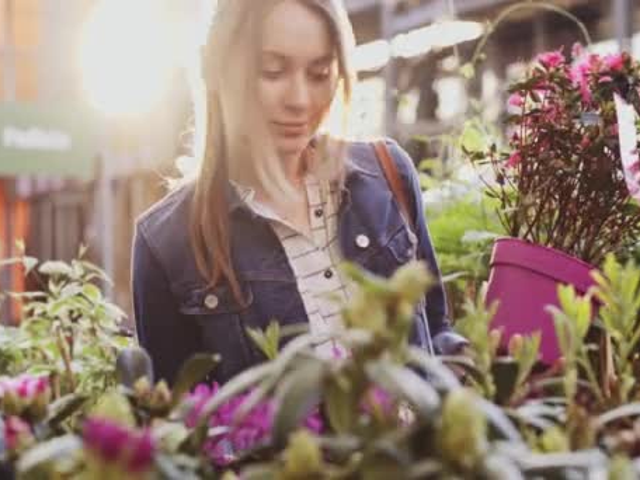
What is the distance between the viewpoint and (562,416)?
0.84 metres

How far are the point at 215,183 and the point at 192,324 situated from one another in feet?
0.59

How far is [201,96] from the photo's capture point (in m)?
1.60

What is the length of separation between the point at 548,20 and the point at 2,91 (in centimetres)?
638

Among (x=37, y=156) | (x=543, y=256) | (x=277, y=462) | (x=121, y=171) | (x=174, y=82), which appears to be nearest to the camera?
(x=277, y=462)

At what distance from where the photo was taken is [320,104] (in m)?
1.48

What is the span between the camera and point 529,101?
1532mm

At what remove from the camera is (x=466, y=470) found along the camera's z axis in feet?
2.21

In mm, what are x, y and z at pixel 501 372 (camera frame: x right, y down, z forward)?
(125, 91, 877)

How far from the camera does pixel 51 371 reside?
1.46 m

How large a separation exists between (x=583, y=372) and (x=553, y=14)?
6.74 metres

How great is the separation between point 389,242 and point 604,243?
0.33m

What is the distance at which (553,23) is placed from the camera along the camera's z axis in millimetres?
8207

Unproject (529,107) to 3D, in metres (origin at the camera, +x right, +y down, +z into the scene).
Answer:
(0.25, -0.16, 1.52)

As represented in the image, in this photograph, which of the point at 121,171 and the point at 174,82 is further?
the point at 121,171

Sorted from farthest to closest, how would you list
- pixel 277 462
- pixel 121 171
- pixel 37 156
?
pixel 121 171, pixel 37 156, pixel 277 462

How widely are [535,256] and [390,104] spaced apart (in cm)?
599

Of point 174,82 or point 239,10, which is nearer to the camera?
point 239,10

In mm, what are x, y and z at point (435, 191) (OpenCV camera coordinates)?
(243, -101, 2680)

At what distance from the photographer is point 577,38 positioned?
794 cm

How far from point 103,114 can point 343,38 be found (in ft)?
21.7

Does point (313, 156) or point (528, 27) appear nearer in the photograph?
point (313, 156)

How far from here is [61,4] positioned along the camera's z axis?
12.9 m
